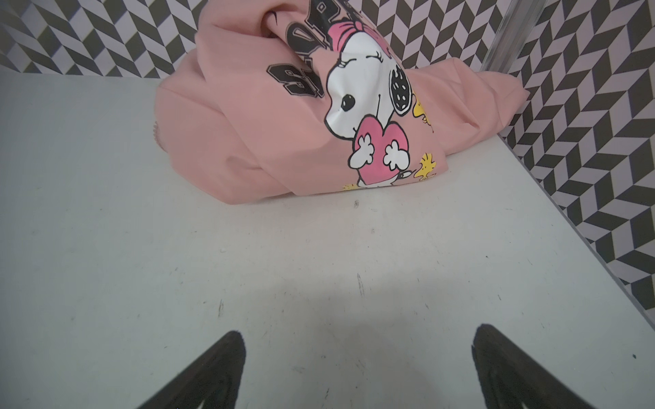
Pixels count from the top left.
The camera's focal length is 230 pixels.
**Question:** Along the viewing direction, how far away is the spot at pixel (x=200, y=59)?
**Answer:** About 6.3 inches.

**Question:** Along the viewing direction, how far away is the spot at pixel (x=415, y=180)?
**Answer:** About 10.7 inches.

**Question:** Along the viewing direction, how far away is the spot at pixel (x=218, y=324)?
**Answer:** About 6.6 inches.

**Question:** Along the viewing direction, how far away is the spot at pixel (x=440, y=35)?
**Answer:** About 16.4 inches.

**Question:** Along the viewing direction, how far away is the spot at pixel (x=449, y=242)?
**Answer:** About 9.0 inches.

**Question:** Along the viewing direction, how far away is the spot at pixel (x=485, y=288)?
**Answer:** About 7.8 inches.

